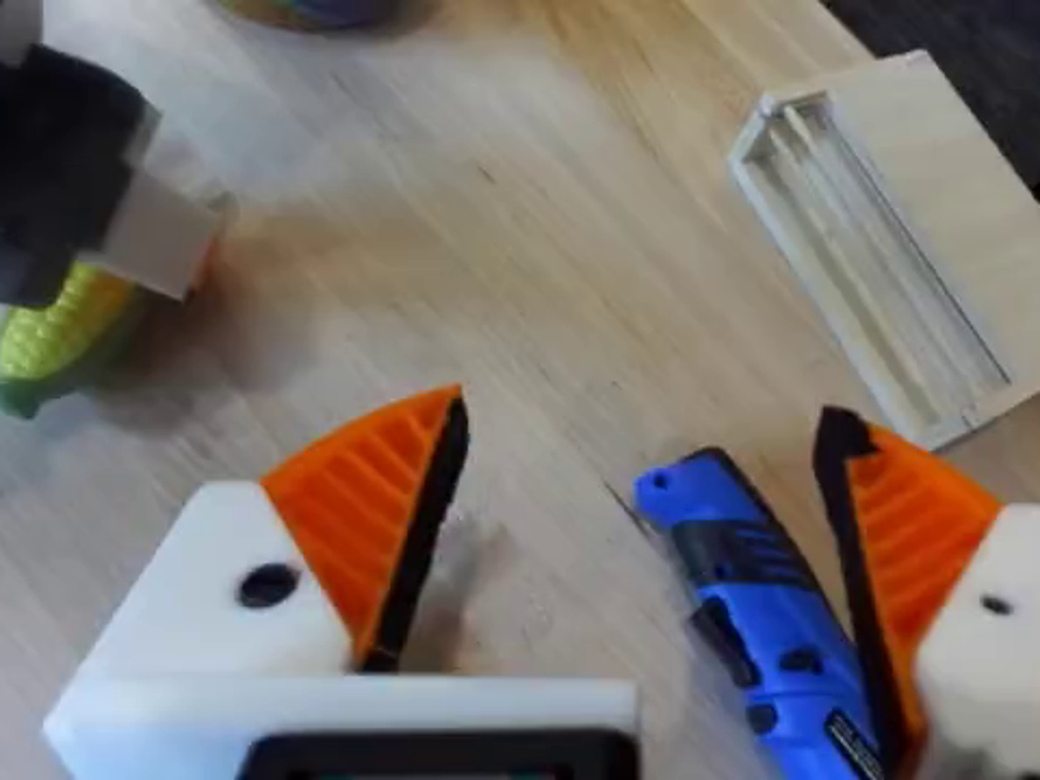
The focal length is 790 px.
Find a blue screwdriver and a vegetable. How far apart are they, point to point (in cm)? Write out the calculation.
Blue screwdriver: pixel (763, 612), depth ≈ 29.5 cm
Vegetable: pixel (55, 328), depth ≈ 27.5 cm
Difference across the image ≈ 27.0 cm
Depth difference = 29.5 - 27.5 = 2.0 cm
Total distance = √(difference across the image² + depth difference²) = √(27.0² + 2.0²) = 27.1 cm
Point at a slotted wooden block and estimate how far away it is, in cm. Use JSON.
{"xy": [919, 239], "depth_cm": 37.1}
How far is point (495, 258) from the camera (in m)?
0.36
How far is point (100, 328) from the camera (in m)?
0.28
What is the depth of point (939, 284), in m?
0.37
